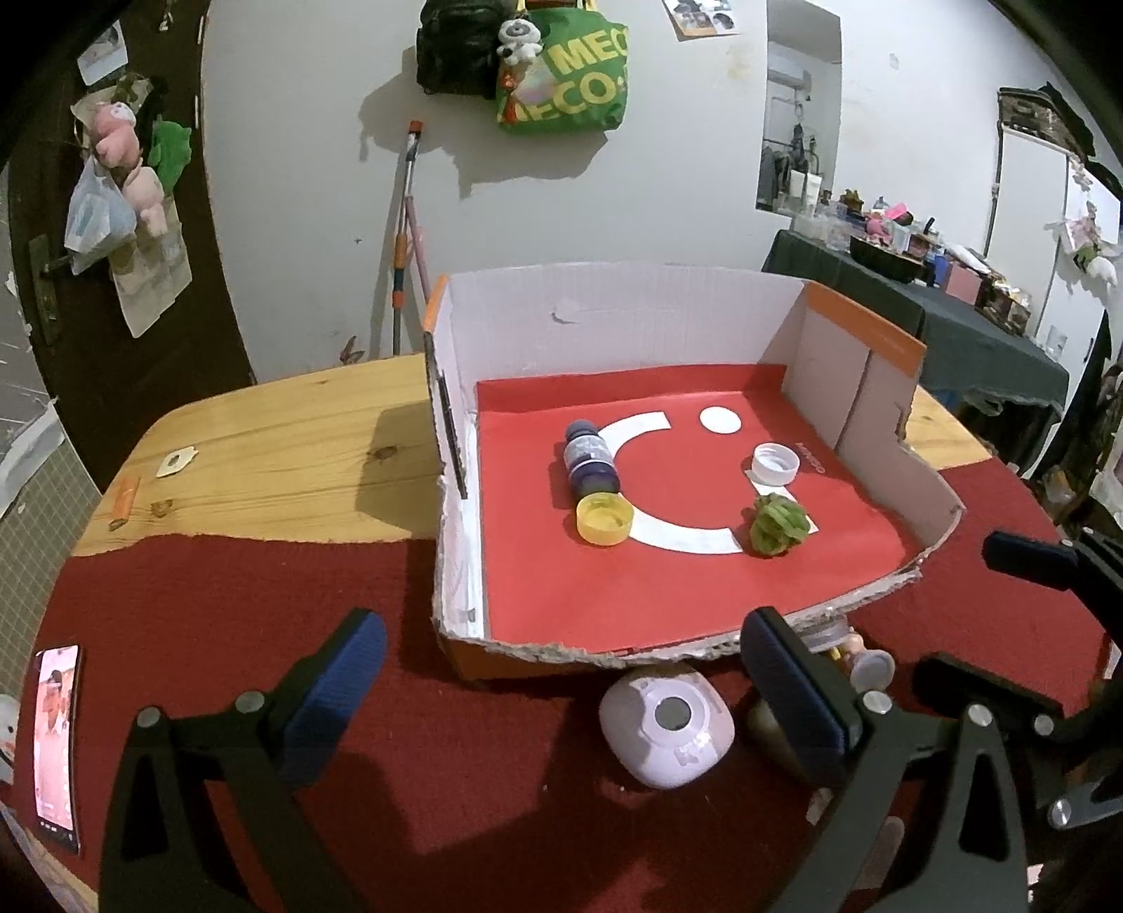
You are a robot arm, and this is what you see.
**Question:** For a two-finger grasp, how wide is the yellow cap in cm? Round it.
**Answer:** about 3 cm

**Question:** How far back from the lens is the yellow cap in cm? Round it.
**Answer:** about 23 cm

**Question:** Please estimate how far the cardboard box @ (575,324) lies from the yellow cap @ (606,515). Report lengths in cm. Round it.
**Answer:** about 14 cm

